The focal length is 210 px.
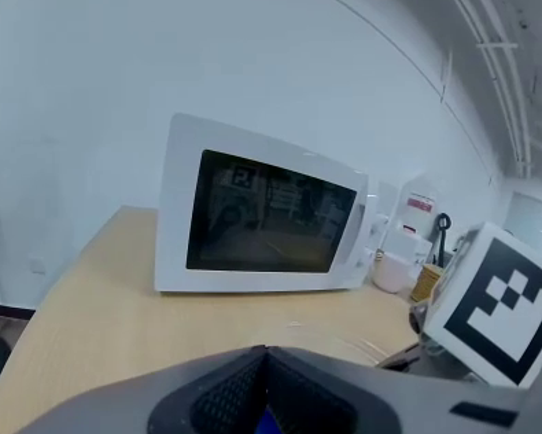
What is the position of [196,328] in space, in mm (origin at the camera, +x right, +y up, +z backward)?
(-97, -145, -237)

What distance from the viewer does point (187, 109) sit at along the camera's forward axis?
837 mm

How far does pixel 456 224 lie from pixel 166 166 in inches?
126.86

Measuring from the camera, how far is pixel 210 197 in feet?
0.88

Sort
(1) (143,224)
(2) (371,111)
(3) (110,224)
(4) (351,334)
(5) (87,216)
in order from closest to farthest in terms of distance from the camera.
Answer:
(4) (351,334), (3) (110,224), (1) (143,224), (5) (87,216), (2) (371,111)

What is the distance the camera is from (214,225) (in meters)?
0.28

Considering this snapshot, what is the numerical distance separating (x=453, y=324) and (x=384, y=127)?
1573mm

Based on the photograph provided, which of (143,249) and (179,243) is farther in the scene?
(143,249)

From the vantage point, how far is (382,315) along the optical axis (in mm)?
378

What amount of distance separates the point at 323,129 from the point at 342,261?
94.0 centimetres

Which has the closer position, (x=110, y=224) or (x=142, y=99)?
(x=110, y=224)

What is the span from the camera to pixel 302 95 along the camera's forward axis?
3.373ft

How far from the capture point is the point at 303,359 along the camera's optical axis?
8.3 cm

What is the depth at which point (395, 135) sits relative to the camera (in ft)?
4.48

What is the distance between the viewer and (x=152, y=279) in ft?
1.03

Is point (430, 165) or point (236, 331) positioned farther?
point (430, 165)

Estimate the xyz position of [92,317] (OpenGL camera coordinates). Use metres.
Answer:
(-0.226, -0.121, -0.193)

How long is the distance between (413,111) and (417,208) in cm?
76.2

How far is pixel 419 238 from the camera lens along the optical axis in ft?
4.59

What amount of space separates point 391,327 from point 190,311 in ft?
1.22

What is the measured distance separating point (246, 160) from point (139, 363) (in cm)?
27.1

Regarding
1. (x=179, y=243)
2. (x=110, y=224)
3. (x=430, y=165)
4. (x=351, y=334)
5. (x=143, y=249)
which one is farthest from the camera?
(x=430, y=165)

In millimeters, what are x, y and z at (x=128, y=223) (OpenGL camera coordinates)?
(-425, -9, -548)
